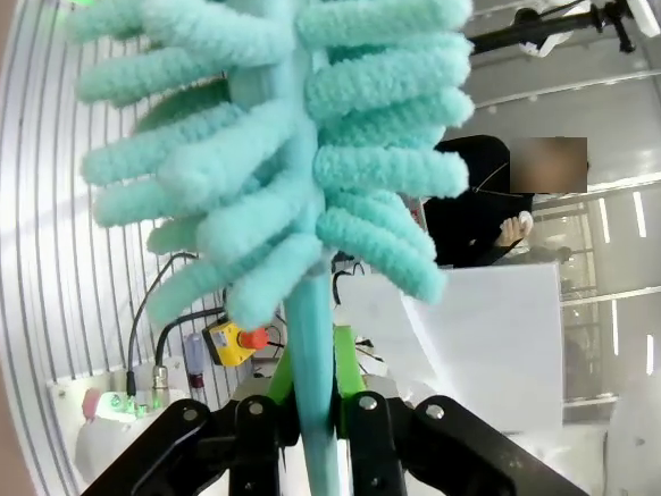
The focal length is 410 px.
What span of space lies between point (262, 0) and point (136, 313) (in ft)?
1.965

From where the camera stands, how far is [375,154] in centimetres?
8.8

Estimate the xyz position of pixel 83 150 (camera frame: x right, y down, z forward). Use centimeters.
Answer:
(-36.5, -14.6, 52.4)

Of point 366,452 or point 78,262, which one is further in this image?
point 78,262

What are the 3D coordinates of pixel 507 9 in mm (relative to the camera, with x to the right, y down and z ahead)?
(1118, -1500, 2126)

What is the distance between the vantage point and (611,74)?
1.908 meters

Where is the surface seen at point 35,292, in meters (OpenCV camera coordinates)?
(-0.384, 0.057, 0.439)

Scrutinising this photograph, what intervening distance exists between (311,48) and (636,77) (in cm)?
274.3

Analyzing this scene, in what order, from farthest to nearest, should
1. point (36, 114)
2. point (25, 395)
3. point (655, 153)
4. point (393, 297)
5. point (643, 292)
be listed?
point (643, 292), point (655, 153), point (393, 297), point (36, 114), point (25, 395)

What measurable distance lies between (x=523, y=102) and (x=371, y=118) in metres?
2.549

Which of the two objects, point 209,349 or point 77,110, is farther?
point 209,349

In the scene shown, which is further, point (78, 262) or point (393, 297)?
point (393, 297)

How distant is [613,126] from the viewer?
195.2 cm

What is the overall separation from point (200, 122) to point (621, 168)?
2602mm

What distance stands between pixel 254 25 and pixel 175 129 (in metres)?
0.028

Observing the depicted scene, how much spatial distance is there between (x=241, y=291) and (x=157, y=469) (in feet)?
0.167

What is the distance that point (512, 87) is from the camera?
2.214 meters

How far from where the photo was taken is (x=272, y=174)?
3.35 inches

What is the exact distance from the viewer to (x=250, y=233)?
0.077 metres

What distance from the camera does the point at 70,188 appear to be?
502mm

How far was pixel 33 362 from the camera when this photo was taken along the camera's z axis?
1.374 feet

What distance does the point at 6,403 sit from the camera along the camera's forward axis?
0.274 m

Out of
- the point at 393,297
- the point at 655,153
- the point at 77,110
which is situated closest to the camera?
the point at 77,110
